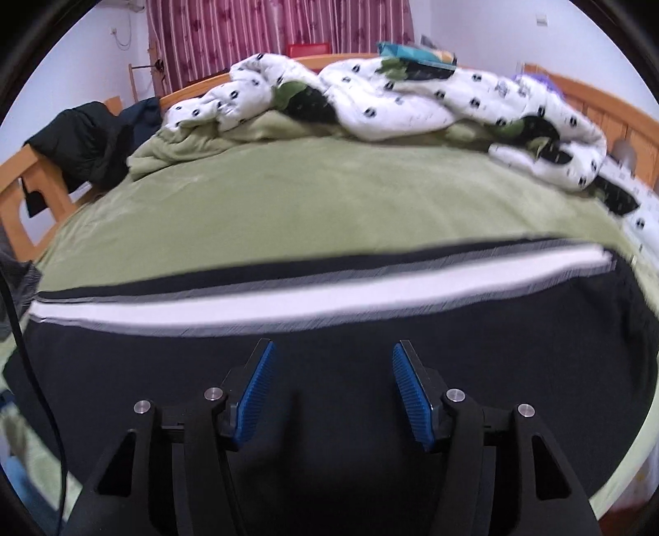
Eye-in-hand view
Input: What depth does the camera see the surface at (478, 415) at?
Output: About 6.3 cm from the camera.
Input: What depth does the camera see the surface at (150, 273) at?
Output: About 26.4 cm from the camera.
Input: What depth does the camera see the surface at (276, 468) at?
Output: About 12.0 cm from the camera.
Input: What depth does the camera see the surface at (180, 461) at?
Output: About 11.2 cm from the camera.
